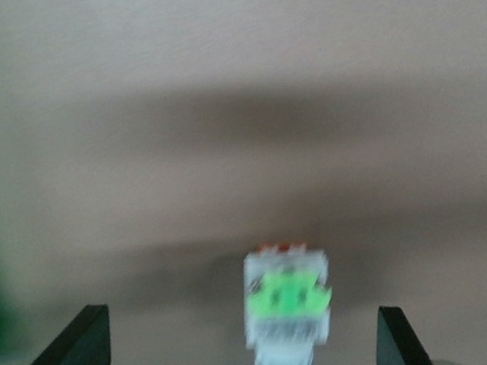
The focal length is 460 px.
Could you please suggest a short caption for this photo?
Blurry close-up from a gripper camera
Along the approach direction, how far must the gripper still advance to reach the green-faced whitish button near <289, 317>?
approx. 4.3 cm
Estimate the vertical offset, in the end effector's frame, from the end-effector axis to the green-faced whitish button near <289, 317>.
down by 2.1 cm
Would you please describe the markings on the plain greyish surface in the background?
Soft, dark shadowy bands
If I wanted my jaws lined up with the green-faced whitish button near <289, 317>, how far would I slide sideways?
right by 1.7 cm
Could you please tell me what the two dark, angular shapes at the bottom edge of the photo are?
They appear to be the fingers of the gripper.
